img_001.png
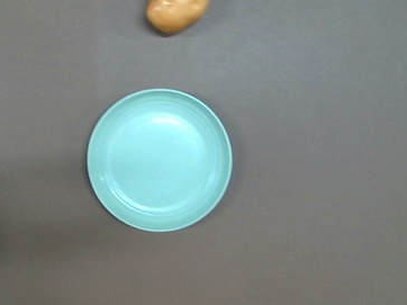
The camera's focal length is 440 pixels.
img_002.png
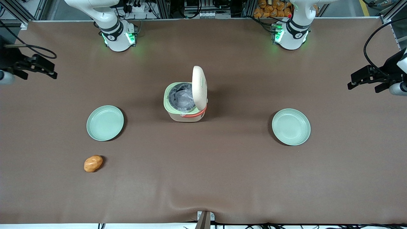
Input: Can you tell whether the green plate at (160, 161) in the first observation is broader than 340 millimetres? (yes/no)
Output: No.
